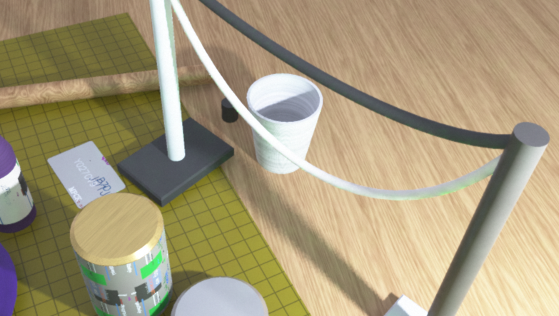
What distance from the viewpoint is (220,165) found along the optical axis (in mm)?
687

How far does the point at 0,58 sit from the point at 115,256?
456 mm

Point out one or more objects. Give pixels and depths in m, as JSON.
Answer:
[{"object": "cup", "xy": [283, 107], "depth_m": 0.690}, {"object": "cap", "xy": [228, 111], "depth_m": 0.723}, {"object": "can", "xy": [123, 258], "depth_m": 0.469}, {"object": "card", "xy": [86, 173], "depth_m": 0.667}]

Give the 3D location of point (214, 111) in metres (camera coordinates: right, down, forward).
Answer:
(-0.081, -0.058, 0.749)

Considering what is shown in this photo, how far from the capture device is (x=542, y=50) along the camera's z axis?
2.873ft

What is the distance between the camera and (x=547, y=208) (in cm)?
67.0

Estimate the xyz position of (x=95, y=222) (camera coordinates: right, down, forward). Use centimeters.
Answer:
(-14.9, 5.2, 49.0)

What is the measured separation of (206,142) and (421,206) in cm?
25.2

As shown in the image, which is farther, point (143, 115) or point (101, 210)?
point (143, 115)

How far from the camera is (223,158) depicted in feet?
2.238

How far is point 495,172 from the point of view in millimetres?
364

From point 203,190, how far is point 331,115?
19.8cm

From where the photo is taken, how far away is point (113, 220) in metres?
0.492

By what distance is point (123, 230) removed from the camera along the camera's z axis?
19.13 inches

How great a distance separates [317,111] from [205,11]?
1.156ft

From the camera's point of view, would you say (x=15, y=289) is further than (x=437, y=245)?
No

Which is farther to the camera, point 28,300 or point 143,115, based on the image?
point 143,115

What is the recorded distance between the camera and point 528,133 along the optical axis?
34.1 centimetres
